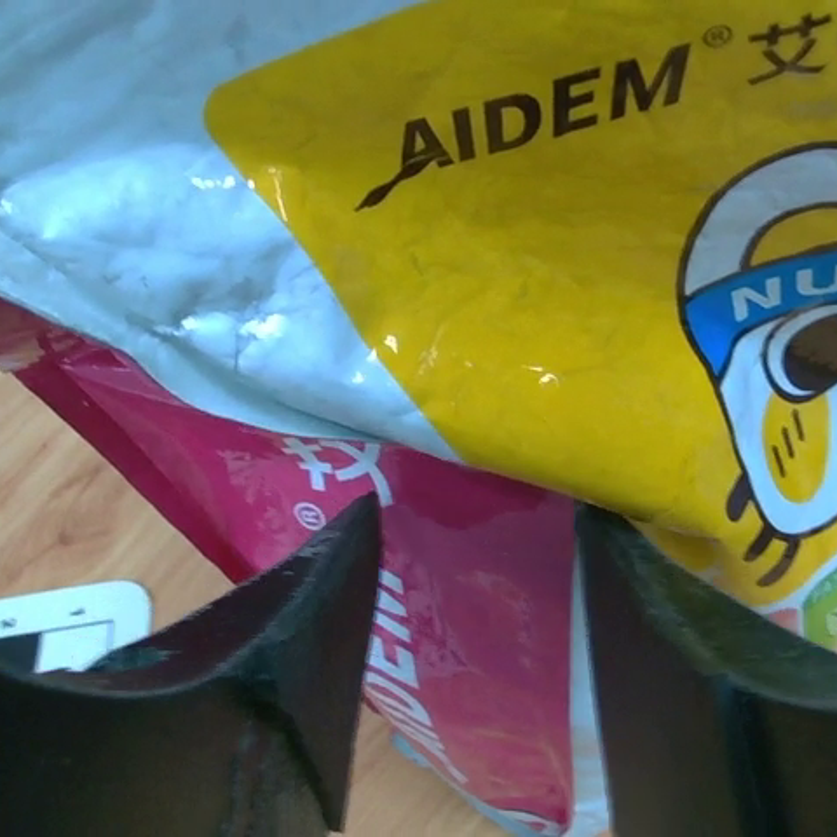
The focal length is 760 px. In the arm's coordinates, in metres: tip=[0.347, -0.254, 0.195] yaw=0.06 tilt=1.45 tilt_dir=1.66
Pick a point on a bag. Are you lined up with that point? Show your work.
Bag: at (478, 260)
Spot straight below the gripper: (482, 514)
Offset right in the image ~ 0.014 m
Offset up in the image ~ 0.009 m
Image right, in the arm's axes = (cos(yaw), sin(yaw)) = (cos(0.06), sin(0.06)) = (0.998, 0.060)
Image up, in the arm's axes = (-sin(yaw), cos(yaw)) = (-0.060, 0.998)
Move = offset right * image right + offset up * image up = 0.014 * (0.998, 0.060) + 0.009 * (-0.060, 0.998) = (0.013, 0.010) m
New position = tip + move = (0.347, -0.254) + (0.013, 0.010) = (0.360, -0.244) m
Distance to move = sqrt(0.013**2 + 0.010**2) = 0.016 m
Lined up (within 0.02 m)? 0.016 < 0.02, so yes
